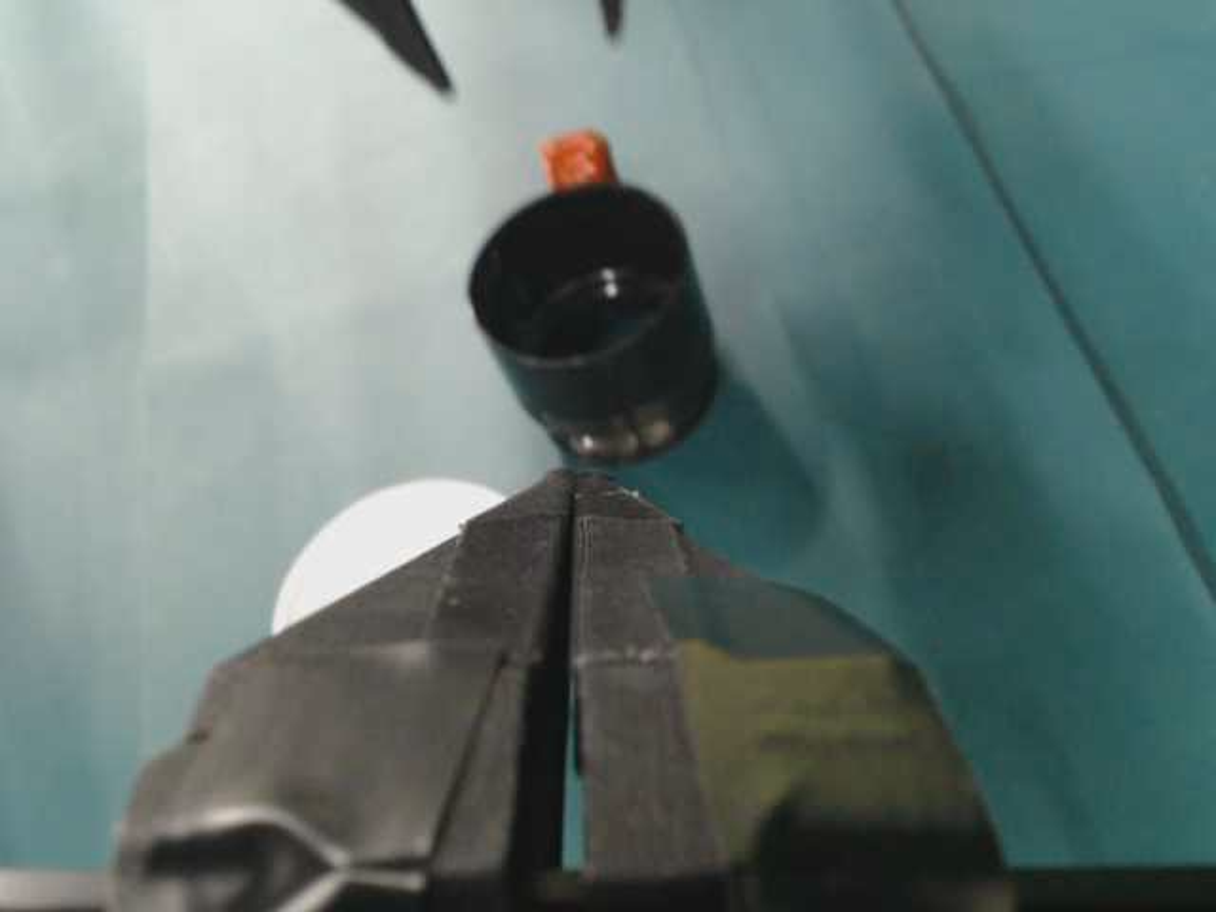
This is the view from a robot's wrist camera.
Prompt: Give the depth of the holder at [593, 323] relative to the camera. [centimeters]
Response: 42.4 centimeters from the camera.

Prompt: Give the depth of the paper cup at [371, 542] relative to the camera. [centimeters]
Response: 33.9 centimeters from the camera.

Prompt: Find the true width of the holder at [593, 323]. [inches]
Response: It's about 2.6 inches across.

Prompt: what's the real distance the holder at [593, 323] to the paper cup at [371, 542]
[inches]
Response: Estimated: 5.1 inches.

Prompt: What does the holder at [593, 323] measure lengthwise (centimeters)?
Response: It's 9.3 centimeters long.

